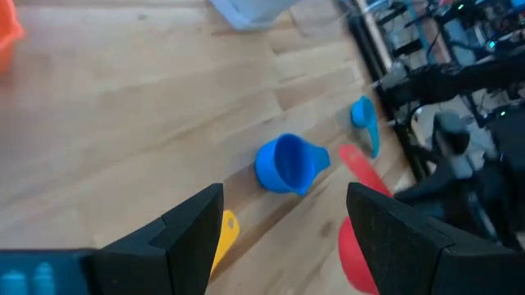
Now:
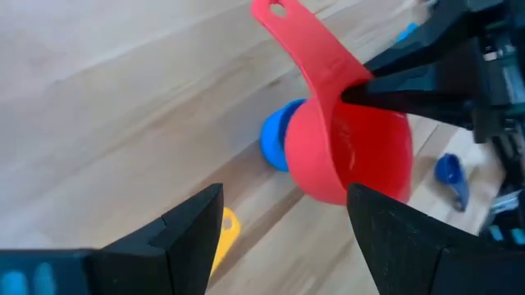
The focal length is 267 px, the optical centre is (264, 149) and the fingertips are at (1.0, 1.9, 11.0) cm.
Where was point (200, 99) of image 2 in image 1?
[213, 124]
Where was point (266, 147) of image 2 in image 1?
[261, 168]
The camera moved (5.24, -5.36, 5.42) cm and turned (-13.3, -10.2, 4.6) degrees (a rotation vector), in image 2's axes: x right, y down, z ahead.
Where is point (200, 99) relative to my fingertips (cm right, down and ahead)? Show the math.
Same point in image 1: (213, 124)
Lens distortion: small
Corrected for the turn = (213, 124) rotated by (13.3, 10.2, -4.6) degrees = (256, 62)
Parallax in x = 256 − 200 = 56 px
Pixels from centre = 256 − 264 = -8 px
Depth = (focal length × move right − pixels from centre × move ahead) / parallax = (267 × 5.24 − (-8) × 5.42) / 56 = (1399.08 − (-43.36)) / 56 = 1442.44 / 56 = 25.8 cm
Right of the camera = (x − centre x) × depth / focal length = (200 − 264) × 25.8 / 267 = -6.2 cm
Down from the camera = (y − centre y) × depth / focal length = (99 − 149) × 25.8 / 267 = -4.8 cm
From the fingertips = (right, down, depth) − fingertips = (-6.2, -4.8, 25.8) − (1.0, 1.9, 11.0) = (-7.2, -6.7, 14.8) cm
Between the fingers? no
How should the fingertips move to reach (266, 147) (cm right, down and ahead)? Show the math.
Same point in image 1: (261, 168)
Lens distortion: small
Corrected for the turn = (261, 168) rotated by (13.3, 10.2, -4.6) degrees = (308, 104)
Parallax in y = 104 − 147 = -43 px
Pixels from centre = 104 − 149 = -45 px
Depth = (focal length × move down − pixels from centre × move ahead) / parallax = (267 × (-5.36) − (-45) × 5.42) / (-43) = (-1431.12 − (-243.9)) / (-43) = -1187.22 / (-43) = 27.6 cm
Right of the camera = (x − centre x) × depth / focal length = (266 − 264) × 27.6 / 267 = 0.2 cm
Down from the camera = (y − centre y) × depth / focal length = (147 − 149) × 27.6 / 267 = -0.2 cm
From the fingertips = (right, down, depth) − fingertips = (0.2, -0.2, 27.6) − (1.0, 1.9, 11.0) = (-0.8, -2.1, 16.6) cm
Between the fingers? no
